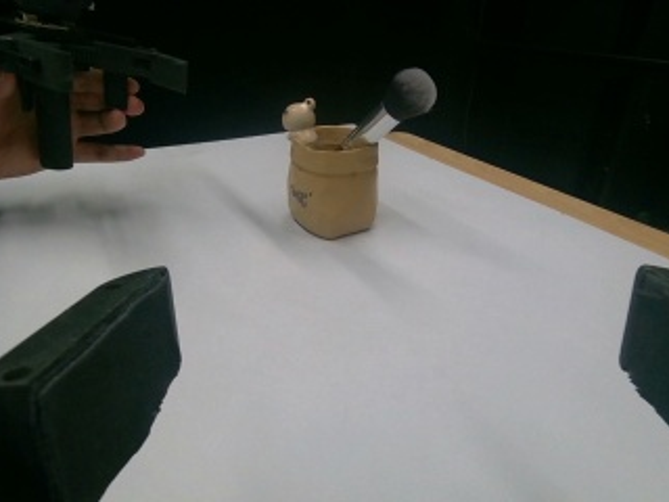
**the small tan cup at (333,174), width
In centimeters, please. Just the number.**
7.4

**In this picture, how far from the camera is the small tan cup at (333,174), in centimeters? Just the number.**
35.8

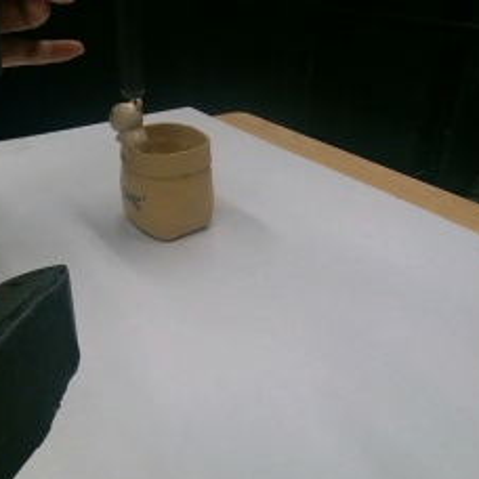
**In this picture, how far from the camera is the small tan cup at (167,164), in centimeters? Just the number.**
34.5

